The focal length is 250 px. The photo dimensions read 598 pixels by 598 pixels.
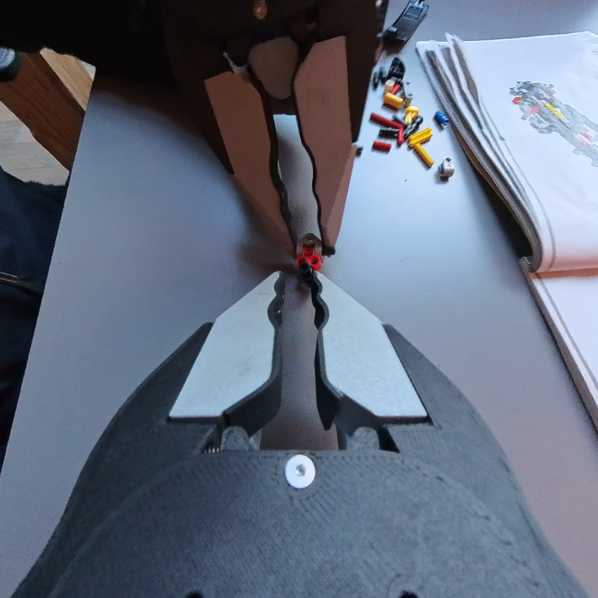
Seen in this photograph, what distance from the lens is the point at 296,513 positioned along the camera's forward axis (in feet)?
0.145

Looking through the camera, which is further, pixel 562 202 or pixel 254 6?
pixel 562 202

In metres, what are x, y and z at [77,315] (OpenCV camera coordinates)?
(-0.143, 0.010, 0.162)

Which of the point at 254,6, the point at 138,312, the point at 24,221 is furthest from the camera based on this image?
the point at 24,221

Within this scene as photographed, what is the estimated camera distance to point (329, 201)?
14.0cm

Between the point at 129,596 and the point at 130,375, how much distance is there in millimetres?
137

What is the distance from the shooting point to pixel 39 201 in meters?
0.249

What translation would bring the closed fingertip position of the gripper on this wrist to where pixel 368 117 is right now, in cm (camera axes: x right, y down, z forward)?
(6.3, -14.9, 7.3)

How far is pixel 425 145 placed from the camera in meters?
0.214

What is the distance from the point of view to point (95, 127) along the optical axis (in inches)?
8.65

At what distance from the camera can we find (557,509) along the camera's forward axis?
127 millimetres

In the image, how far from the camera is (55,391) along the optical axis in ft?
0.480

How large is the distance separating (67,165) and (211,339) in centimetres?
115.6

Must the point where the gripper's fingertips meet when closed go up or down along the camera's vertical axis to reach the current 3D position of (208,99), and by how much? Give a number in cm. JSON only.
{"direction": "up", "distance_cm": 8.3}

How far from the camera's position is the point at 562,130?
0.207 metres

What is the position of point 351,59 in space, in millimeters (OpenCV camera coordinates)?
(23, -105, 110)

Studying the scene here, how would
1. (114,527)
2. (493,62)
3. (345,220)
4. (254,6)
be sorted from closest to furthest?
(114,527) < (254,6) < (345,220) < (493,62)

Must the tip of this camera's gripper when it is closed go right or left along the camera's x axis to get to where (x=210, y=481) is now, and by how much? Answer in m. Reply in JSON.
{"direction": "left", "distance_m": 0.017}

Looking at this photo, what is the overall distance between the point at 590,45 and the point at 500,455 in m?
0.434

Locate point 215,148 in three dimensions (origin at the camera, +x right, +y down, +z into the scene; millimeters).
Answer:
(-44, -79, 132)

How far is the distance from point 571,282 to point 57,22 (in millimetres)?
433

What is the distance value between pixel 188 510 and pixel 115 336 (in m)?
0.149

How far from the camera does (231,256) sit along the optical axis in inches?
6.99

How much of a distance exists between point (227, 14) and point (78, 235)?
169 millimetres

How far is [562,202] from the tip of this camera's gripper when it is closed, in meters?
0.189

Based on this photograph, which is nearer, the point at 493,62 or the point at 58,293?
the point at 58,293

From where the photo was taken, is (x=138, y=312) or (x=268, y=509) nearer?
(x=268, y=509)
